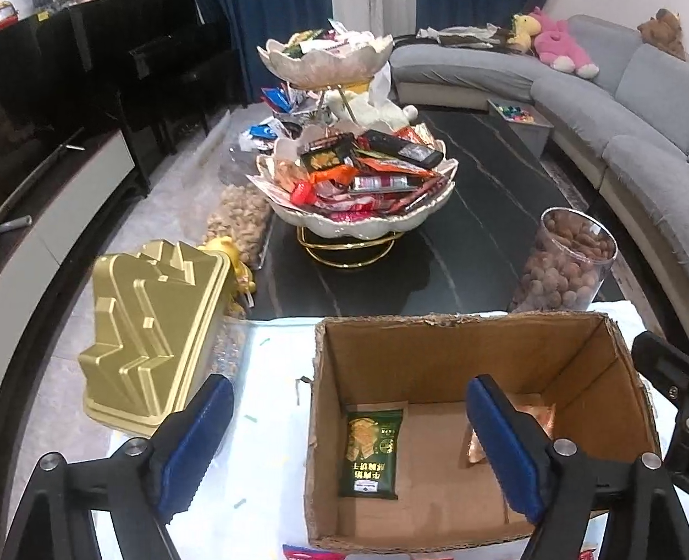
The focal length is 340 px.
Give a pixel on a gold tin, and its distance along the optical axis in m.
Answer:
(155, 331), 0.249 m

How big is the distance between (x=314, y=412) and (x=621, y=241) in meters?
1.432

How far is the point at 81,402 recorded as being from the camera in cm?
75.7

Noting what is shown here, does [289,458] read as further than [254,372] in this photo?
No

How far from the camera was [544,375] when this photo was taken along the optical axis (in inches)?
11.04

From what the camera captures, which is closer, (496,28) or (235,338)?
(235,338)

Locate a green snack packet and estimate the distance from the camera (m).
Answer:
(371, 453), 0.279 m

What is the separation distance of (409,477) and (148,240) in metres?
1.355

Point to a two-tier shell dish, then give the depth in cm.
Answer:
(353,188), 40.1 cm

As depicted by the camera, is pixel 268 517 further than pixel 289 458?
No

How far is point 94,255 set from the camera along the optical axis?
1.202 meters

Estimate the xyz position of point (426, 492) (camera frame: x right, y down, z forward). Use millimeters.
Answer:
(75, 194, 260)

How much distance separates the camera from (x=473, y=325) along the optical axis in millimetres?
223

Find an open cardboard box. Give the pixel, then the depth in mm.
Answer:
(595, 348), 223 mm

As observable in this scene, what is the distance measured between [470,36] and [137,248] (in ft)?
6.685

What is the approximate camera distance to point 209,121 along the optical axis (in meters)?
1.698

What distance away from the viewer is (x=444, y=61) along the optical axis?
4.631 ft

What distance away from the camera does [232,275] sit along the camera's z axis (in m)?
0.352

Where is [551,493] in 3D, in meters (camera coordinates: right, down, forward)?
(0.047, 0.048, 0.055)

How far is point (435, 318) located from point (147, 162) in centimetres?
189.1

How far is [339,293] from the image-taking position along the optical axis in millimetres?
444
